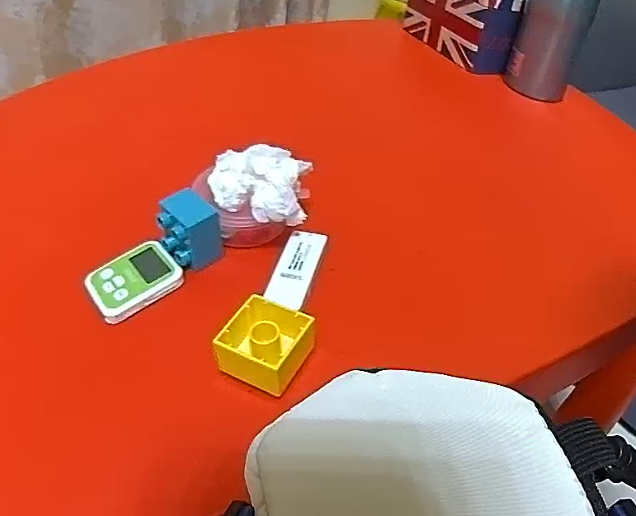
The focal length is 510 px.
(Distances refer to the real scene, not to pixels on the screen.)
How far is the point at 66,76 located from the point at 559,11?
0.51 metres

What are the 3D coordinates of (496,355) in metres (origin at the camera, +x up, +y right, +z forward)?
(-0.046, 0.085, 0.228)

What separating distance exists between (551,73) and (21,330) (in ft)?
1.61

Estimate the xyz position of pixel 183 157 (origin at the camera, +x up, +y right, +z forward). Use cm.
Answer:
(7.6, -9.9, 35.7)

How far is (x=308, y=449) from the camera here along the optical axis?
0.370ft

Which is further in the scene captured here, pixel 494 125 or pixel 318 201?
pixel 494 125

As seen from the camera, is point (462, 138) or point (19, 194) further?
point (462, 138)

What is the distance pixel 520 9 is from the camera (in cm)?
45.7

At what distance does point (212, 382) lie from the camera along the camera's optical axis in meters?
0.22

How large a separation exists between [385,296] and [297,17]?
134.6cm

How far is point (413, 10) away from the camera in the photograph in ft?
1.89

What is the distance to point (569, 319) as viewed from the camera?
24.7cm

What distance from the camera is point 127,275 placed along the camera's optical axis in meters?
0.26

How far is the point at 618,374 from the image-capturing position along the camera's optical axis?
474 millimetres

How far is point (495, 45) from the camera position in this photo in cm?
48.4

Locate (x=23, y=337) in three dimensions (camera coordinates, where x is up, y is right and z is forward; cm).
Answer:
(-3.1, -15.9, 23.7)

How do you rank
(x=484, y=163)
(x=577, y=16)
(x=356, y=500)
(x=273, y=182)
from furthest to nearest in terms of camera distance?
(x=577, y=16), (x=484, y=163), (x=273, y=182), (x=356, y=500)

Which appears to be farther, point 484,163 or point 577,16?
point 577,16

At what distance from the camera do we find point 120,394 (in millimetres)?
212

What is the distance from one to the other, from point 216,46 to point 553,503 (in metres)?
0.56

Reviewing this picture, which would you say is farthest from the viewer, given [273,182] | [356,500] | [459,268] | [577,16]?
[577,16]

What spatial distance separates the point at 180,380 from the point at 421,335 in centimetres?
11.5

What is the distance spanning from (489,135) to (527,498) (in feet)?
1.18
